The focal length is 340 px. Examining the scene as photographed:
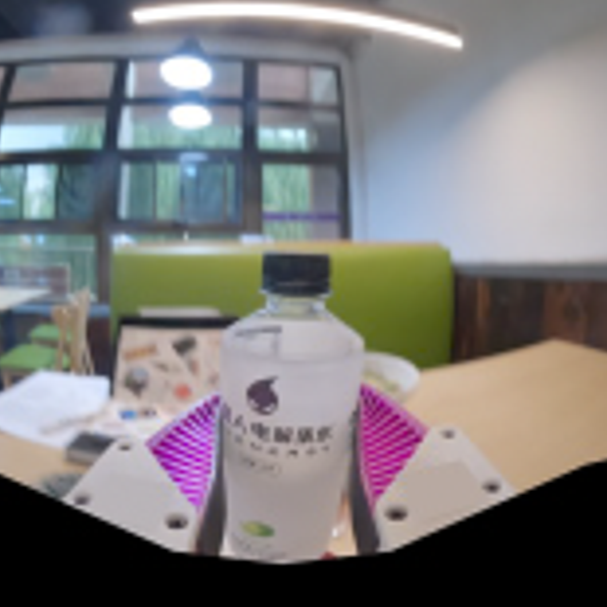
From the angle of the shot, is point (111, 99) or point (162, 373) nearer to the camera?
point (162, 373)

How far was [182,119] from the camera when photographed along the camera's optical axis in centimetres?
210.7

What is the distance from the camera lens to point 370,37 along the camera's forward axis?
229.7cm

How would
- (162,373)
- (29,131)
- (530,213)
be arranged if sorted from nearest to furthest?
(162,373) → (530,213) → (29,131)

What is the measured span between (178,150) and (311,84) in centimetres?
153.0

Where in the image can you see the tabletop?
(569, 405)

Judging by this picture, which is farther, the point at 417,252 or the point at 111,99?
the point at 111,99

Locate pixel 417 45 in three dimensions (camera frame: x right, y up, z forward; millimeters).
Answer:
(781, 1630, 1654)

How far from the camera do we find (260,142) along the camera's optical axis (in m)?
2.92

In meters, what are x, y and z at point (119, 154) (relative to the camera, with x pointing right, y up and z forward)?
(-1.658, 1.290, 2.538)

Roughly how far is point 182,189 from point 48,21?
2283 millimetres

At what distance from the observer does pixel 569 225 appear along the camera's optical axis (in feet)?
2.99

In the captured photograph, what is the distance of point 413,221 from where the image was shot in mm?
2136

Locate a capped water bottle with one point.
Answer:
[287,405]

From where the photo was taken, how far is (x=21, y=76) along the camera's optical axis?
185.6 cm

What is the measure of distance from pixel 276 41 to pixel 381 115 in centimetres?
146.2

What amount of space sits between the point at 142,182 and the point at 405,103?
7.522 feet

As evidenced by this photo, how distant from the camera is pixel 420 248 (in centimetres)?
127.0

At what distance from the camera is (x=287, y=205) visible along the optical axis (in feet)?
10.14

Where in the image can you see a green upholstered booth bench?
(334, 299)
